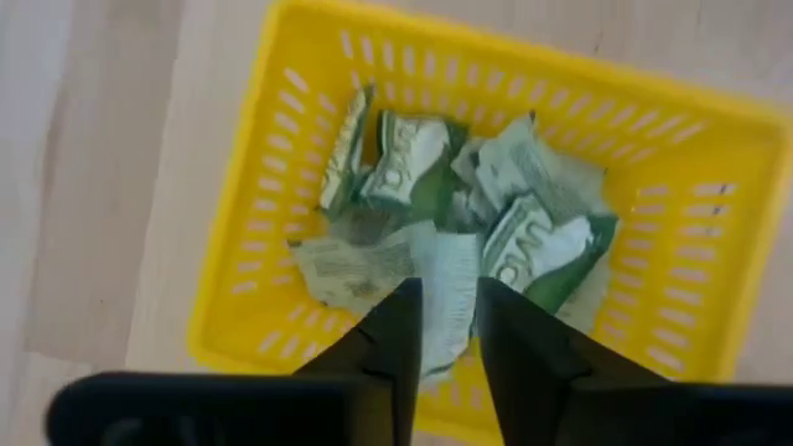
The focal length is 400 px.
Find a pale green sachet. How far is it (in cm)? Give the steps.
Location: (342, 169)
Edge pixels: (328, 217), (366, 85)
Apparent span = √((366 - 328)² + (217 - 85)²) = 137 px
True span ≈ 4.9 cm
Distance from the camera = focal length · true span / apparent span = 400 · 4.9 / 137 = 14.3 cm
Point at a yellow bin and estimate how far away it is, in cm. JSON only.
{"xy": [689, 144], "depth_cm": 12.8}
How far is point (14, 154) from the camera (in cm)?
17.3
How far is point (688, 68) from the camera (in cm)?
16.4
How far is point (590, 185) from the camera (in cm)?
15.2
